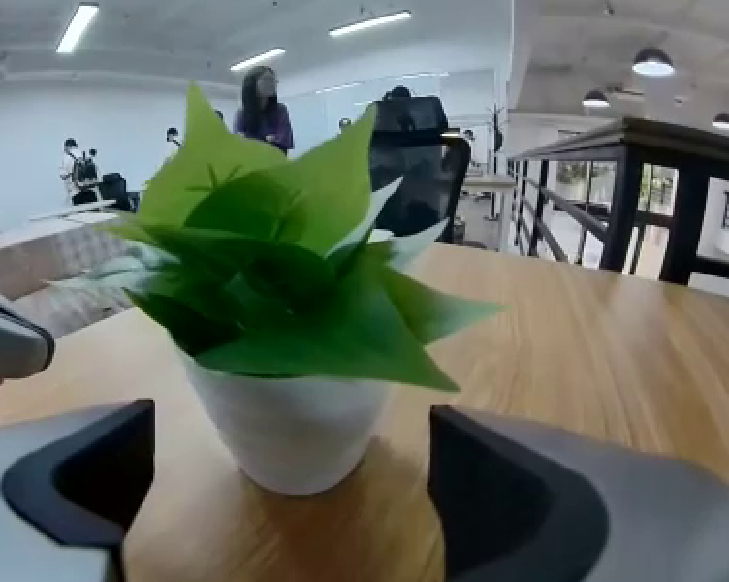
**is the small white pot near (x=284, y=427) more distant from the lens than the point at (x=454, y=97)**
No

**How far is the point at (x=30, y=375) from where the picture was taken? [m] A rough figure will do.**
0.08 m

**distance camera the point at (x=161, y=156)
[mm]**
4357 mm

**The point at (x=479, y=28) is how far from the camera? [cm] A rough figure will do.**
357 cm

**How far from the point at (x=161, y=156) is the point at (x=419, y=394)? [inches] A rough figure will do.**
246 in

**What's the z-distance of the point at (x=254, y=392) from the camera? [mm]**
88 mm

